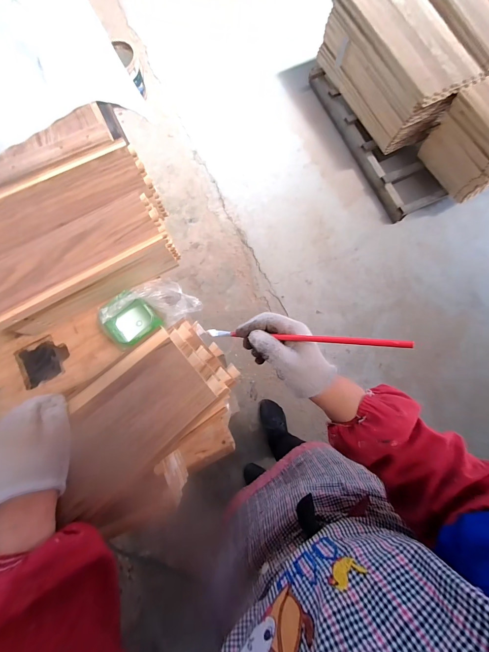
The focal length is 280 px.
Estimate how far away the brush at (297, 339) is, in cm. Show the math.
Opposite edges: (207, 332), (414, 345)
Actual span across the line of sight ≈ 24.5 cm
Apparent span = sqrt((414 - 207)^2 + (345 - 332)^2) = 207 px
Distance from the camera = focal length * actual span / apparent span = 280 * 24.5 / 207 = 33.1 cm
